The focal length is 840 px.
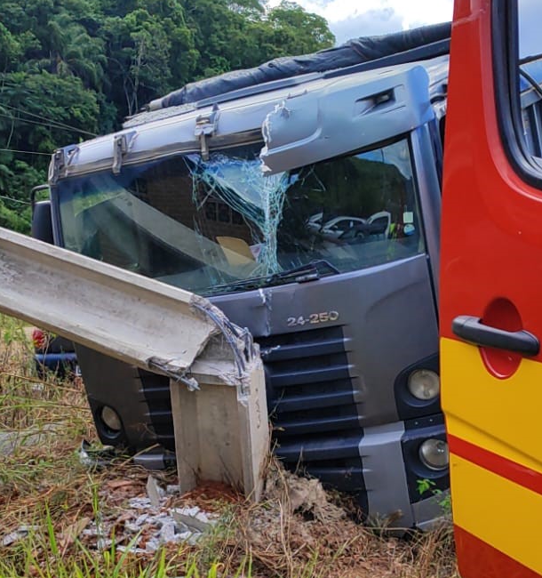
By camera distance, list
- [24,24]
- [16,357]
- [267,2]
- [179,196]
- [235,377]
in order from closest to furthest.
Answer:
[235,377] < [179,196] < [16,357] < [24,24] < [267,2]

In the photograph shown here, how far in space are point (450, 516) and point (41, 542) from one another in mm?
1897

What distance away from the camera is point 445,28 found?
5.43 metres

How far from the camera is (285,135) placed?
13.6 ft

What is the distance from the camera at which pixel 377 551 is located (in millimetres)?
3954

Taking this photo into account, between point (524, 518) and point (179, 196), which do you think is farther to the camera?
point (179, 196)

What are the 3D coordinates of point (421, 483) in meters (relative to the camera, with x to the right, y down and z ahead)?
(0.71, 0.91, 3.93)

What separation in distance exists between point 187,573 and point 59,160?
3.21 meters

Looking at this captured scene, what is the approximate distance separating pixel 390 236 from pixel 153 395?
5.03 feet

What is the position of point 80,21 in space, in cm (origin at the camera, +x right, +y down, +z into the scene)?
(-1037, -1453, 4527)

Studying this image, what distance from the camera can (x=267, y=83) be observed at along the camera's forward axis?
560 centimetres

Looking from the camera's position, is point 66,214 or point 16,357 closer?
point 66,214

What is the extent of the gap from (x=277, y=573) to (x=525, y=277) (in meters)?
2.49

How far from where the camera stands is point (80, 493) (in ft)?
13.9

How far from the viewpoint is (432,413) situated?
13.3 feet

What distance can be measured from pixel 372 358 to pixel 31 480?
1956 mm

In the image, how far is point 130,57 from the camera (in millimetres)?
44101

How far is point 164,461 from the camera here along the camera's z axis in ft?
14.9

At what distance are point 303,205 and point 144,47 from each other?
4053 cm

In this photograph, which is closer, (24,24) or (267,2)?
(24,24)

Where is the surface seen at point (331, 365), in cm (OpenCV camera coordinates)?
(30, 38, 412)

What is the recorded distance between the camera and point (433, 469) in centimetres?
401

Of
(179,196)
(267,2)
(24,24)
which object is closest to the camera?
(179,196)
